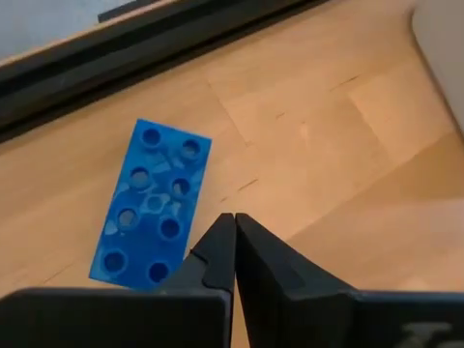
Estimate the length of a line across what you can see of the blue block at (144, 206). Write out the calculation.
True size ≈ 3.1 cm
Opposite edges: (113, 197), (191, 221)
Size in the image = √((191 − 113)² + (221 − 197)²) = 82 px
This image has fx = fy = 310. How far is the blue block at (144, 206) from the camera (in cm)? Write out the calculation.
Depth = focal length × true size ÷ size in the image = 310 × 3.1 ÷ 82 = 11.7 cm
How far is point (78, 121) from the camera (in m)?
0.138
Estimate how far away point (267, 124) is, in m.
0.153
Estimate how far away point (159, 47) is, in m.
0.138
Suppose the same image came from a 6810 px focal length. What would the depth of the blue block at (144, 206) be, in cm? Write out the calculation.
Depth = focal length × true size ÷ size in the image = 6810 × 3.1 ÷ 82 = 257.5 cm
